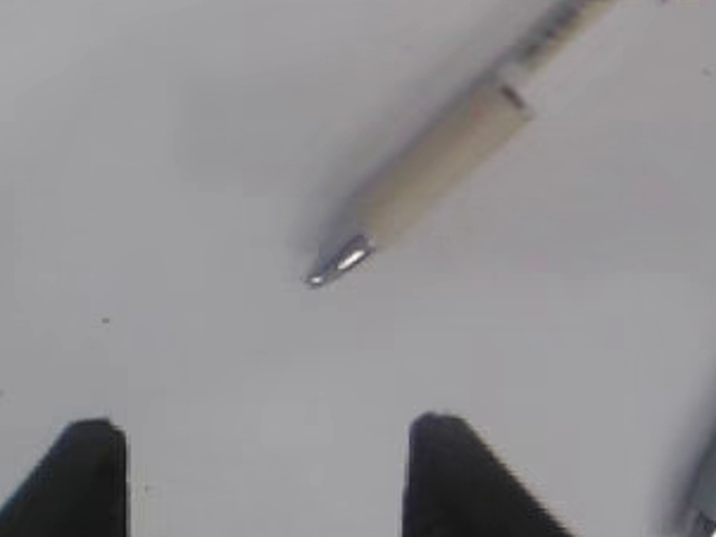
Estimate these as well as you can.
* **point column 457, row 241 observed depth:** 24 centimeters
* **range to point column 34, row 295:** 24 centimeters
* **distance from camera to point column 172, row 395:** 25 centimeters
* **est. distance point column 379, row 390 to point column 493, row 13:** 8 centimeters
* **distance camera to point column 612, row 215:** 24 centimeters
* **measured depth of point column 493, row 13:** 23 centimeters
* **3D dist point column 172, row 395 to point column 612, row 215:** 10 centimeters
